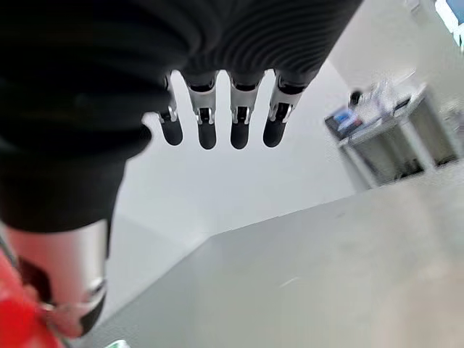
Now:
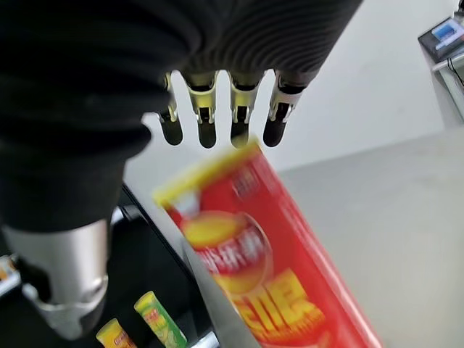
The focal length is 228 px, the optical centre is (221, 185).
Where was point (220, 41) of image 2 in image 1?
on the gripper
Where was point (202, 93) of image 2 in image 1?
on the gripper
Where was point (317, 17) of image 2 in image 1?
on the gripper
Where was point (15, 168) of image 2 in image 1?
on the gripper
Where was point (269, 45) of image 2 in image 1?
on the gripper
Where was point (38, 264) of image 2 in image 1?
on the gripper
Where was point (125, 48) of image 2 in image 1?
on the gripper
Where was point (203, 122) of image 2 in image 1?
on the gripper
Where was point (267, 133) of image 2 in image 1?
on the gripper
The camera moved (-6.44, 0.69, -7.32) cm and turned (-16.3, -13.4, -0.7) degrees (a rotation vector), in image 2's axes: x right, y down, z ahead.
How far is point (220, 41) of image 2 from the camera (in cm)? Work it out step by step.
In image 1: it moves with the camera, so can't triangulate
Depth: about 6.5 cm
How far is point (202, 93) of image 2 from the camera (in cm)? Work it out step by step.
In image 1: it moves with the camera, so can't triangulate
Depth: about 12.3 cm
